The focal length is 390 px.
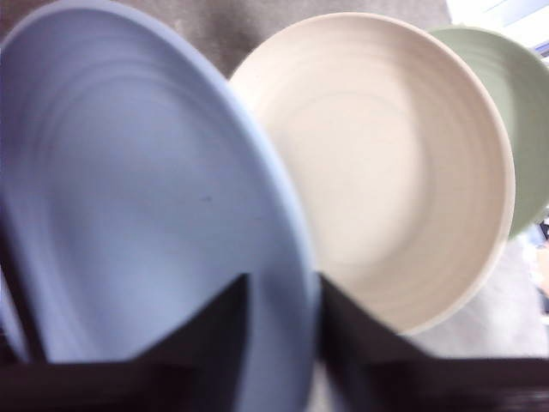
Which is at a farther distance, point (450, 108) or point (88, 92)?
point (450, 108)

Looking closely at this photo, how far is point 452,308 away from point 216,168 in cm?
15.5

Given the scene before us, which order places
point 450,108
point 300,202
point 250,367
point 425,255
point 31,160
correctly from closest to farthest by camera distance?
1. point 250,367
2. point 31,160
3. point 450,108
4. point 425,255
5. point 300,202

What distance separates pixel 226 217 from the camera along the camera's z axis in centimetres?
14.0

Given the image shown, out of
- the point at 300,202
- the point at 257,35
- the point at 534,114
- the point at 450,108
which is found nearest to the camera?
the point at 450,108

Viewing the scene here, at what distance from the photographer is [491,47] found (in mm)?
312

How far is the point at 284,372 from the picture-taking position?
0.405 ft

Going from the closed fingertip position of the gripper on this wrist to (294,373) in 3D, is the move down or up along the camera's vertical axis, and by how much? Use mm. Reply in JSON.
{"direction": "down", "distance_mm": 23}

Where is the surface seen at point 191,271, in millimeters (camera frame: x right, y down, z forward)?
(-37, 27, 161)

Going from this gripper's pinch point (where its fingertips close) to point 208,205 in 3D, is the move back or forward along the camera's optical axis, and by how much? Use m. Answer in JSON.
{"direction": "forward", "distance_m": 0.023}

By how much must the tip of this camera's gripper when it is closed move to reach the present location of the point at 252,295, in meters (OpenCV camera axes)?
(-0.011, 0.002, 0.013)

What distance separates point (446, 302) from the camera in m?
0.217

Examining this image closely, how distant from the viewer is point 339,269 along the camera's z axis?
26.2 cm

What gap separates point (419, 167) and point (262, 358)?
6.26 inches

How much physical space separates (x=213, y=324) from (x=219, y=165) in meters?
0.061

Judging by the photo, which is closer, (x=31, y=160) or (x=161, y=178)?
(x=161, y=178)

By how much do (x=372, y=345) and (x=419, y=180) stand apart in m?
0.175

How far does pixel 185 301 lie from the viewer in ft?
0.550

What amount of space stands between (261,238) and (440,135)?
147 millimetres

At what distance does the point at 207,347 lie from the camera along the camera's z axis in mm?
84

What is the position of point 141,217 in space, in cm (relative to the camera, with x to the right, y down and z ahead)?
(-6.1, 0.5, 17.1)

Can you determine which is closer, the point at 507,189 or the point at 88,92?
the point at 88,92

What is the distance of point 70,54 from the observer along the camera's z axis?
0.147 meters

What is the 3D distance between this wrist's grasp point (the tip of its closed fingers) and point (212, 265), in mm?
41

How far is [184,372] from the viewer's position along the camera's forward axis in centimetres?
7.0

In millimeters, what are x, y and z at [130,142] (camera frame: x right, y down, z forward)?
(-62, -26, 160)

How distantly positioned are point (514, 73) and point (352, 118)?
16.6 cm
